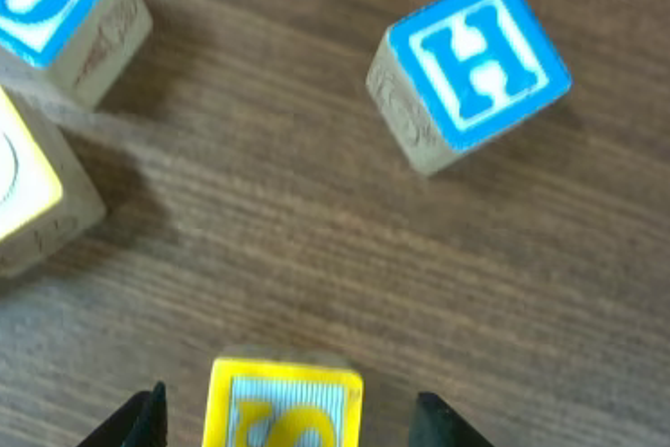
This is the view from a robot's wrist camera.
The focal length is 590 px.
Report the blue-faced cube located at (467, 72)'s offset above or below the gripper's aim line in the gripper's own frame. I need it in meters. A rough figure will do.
0.05 up
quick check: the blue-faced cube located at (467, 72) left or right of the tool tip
right
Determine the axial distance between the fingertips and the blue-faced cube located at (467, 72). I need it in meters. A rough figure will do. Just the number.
0.05
